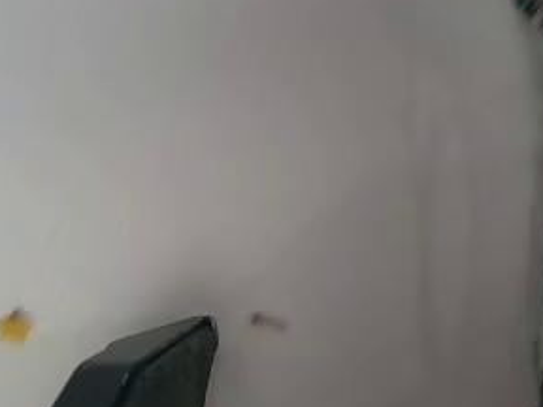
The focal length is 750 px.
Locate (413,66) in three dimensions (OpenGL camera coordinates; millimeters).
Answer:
(22, 21, -116)

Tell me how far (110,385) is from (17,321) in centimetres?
4.6

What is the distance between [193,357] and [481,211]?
0.05 meters

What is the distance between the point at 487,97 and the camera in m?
0.11

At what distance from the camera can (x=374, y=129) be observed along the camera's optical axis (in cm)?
11.6

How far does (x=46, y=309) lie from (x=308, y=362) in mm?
41

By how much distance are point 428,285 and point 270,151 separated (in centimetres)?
3.2

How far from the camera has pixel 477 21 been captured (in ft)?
0.38

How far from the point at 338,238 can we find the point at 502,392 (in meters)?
0.03

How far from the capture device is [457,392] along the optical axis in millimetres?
102

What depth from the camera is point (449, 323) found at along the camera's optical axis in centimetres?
10.5

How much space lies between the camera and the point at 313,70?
0.393ft

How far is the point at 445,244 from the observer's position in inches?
4.28

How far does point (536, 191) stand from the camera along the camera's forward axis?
10.8 cm

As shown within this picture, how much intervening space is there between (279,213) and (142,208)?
0.02m

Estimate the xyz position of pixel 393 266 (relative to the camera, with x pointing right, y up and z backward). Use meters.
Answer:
(0.018, -0.009, -0.109)

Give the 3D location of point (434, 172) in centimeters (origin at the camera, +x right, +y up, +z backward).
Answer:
(2.5, 0.5, -11.2)

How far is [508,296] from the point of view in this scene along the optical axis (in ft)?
0.34
